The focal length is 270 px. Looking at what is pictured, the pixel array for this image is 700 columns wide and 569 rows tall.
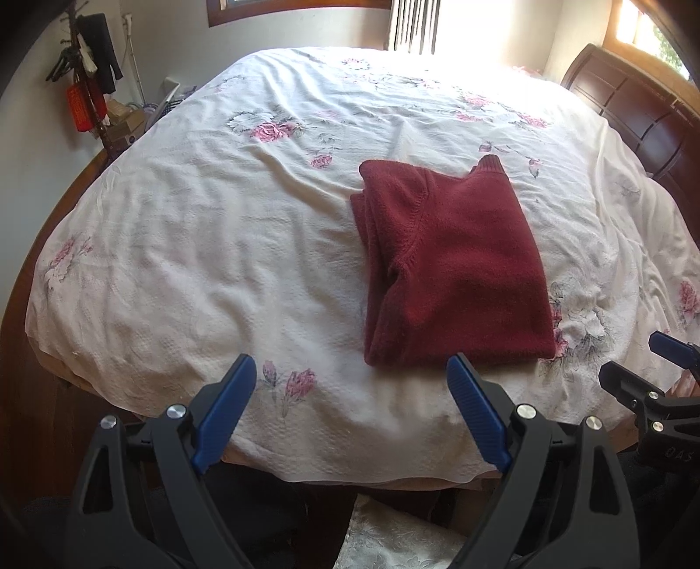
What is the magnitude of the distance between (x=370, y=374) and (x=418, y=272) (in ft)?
0.349

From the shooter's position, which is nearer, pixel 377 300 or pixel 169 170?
pixel 377 300

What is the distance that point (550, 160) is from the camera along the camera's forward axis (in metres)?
0.510

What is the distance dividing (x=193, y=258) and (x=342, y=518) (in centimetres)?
42.7

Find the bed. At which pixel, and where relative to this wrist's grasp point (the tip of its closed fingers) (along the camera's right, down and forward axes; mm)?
(175,263), offset (-243, -70, 184)

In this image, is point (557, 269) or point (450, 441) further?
point (557, 269)

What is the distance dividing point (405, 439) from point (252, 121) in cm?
72.4

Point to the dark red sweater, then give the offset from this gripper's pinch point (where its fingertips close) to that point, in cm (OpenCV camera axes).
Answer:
(451, 263), offset (10.0, -6.0, 12.6)

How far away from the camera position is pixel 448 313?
0.238 meters

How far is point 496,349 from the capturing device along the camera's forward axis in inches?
8.92

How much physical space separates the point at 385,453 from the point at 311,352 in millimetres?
124

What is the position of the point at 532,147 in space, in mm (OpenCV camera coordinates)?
(494, -386, 538)

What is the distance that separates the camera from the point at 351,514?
0.897ft

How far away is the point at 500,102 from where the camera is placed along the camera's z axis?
2.390 feet

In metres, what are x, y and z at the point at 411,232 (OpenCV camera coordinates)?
(0.060, -0.057, 0.265)

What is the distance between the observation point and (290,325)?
27.6 centimetres

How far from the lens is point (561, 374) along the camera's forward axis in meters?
0.240

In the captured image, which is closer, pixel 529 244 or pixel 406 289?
pixel 406 289

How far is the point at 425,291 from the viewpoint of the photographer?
0.785 feet
